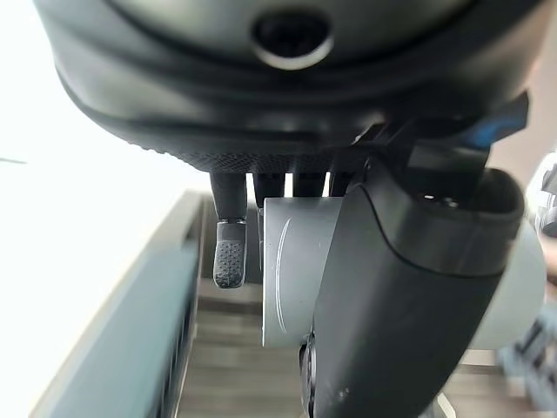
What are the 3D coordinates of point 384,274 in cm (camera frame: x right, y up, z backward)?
(2.1, -1.2, -5.9)

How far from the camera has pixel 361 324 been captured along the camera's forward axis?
0.06m

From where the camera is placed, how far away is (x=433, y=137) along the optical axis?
5.4cm

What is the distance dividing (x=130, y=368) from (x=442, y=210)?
4.25 inches

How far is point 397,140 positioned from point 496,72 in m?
0.02

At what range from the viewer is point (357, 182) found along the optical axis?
0.07m

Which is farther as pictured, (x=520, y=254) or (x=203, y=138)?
(x=520, y=254)

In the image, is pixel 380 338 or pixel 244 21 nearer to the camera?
pixel 244 21

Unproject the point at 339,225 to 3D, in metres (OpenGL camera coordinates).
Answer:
(0.013, -0.002, -0.072)

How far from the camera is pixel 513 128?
0.06 m

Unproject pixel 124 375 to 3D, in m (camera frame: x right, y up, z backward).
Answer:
(-0.056, -0.052, -0.088)

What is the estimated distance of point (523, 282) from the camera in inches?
3.97

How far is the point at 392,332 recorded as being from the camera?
0.06 metres

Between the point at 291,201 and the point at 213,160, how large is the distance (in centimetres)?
3.4

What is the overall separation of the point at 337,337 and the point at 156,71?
75mm

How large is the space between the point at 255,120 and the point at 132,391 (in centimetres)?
9.3

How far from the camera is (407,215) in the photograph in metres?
0.05

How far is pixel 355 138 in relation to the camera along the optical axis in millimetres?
62

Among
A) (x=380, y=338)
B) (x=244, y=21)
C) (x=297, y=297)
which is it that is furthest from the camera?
(x=297, y=297)

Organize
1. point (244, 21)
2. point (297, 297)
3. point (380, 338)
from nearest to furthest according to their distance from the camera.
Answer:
1. point (244, 21)
2. point (380, 338)
3. point (297, 297)

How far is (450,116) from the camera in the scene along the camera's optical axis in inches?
2.17

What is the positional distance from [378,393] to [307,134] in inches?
2.66

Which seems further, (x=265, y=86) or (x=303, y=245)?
(x=303, y=245)
